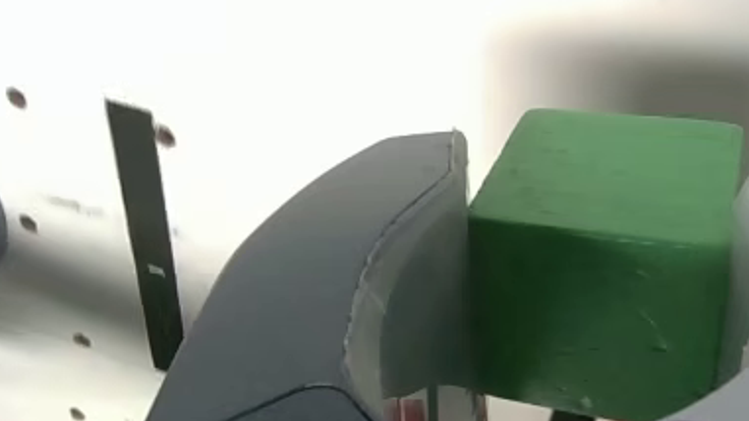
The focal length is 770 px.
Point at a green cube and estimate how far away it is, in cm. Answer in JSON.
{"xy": [602, 211], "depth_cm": 11.5}
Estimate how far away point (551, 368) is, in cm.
12.4
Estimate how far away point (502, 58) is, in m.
0.234
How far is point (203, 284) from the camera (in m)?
0.328
